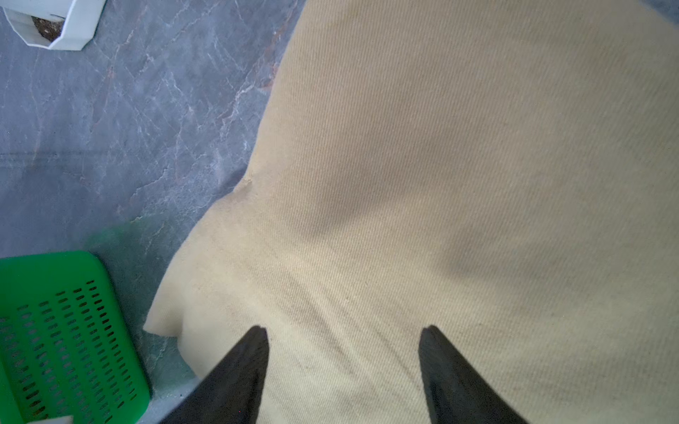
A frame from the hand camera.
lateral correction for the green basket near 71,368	left
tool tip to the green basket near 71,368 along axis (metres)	0.08
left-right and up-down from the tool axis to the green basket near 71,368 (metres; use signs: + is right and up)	(-0.26, -0.14)
